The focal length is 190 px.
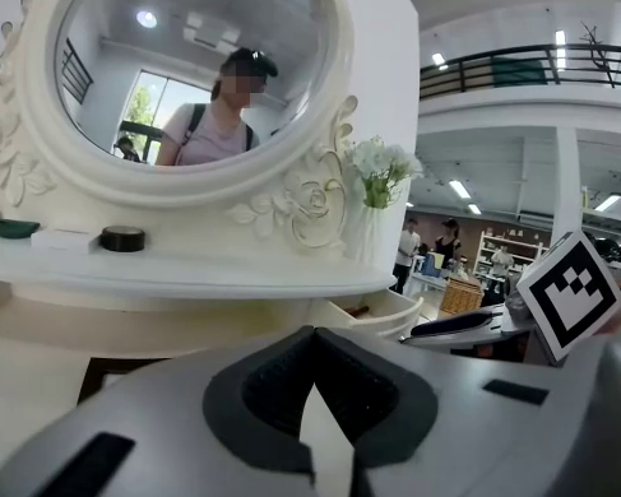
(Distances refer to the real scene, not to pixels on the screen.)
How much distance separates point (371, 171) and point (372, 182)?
0.047 meters

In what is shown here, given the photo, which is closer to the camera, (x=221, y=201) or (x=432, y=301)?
(x=221, y=201)

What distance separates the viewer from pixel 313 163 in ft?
0.989

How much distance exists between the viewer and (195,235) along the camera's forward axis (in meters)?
0.232

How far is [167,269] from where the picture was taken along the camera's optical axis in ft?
0.517

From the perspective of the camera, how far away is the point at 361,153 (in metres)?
0.327

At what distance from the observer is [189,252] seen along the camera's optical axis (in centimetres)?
23.0

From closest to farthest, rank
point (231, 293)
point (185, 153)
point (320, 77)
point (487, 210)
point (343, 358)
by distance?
1. point (343, 358)
2. point (231, 293)
3. point (185, 153)
4. point (320, 77)
5. point (487, 210)

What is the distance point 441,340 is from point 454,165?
4.094 metres

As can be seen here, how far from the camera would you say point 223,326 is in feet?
0.766

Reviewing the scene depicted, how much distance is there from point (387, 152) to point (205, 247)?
343 mm

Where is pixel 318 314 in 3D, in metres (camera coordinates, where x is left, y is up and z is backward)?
(-0.009, -0.077, -0.221)

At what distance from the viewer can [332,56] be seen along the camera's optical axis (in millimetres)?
256

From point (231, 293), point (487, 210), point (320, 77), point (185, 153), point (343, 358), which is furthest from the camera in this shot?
point (487, 210)

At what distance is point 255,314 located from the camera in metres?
0.286

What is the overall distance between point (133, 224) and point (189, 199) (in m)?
0.078

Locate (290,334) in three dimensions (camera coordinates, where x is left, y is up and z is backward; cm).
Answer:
(1.1, -4.6, -9.9)

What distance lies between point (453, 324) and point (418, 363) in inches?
6.93

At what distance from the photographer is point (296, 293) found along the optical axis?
18.8cm

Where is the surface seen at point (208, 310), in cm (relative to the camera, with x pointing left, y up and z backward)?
(14.6, -9.1, -25.4)

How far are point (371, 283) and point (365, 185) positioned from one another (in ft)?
0.714

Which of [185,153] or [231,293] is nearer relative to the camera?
[231,293]

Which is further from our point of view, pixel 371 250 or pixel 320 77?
pixel 371 250
